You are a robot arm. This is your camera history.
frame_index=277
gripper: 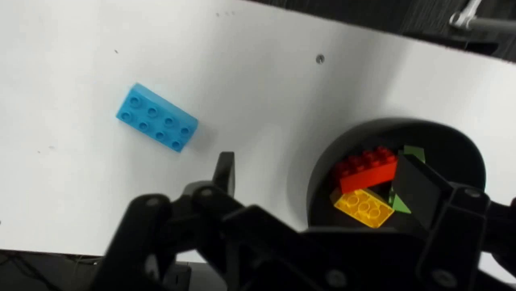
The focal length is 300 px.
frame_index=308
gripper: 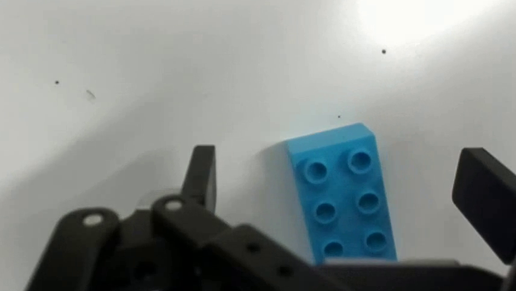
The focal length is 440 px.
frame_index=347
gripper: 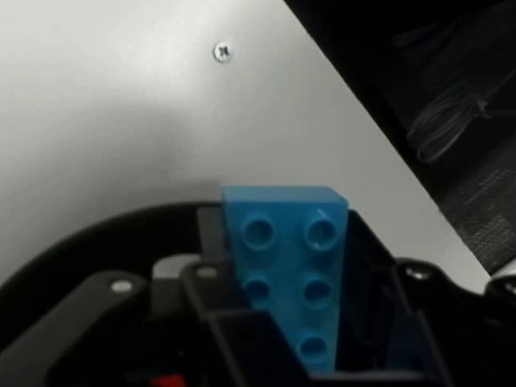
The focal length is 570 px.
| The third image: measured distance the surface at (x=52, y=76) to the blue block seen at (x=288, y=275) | 5.2 inches |
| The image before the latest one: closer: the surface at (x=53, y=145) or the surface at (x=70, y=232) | the surface at (x=70, y=232) |
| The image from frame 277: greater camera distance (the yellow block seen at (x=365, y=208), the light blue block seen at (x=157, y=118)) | the yellow block |
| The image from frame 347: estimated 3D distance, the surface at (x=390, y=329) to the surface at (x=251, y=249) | 1.7 inches |
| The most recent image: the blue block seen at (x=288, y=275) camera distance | 6.6 inches |
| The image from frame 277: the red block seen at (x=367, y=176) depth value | 11.5 inches |
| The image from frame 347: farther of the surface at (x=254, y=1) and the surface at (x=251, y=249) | the surface at (x=254, y=1) |
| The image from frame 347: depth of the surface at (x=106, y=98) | 9.2 inches |
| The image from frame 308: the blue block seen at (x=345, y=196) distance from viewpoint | 7.0 inches |
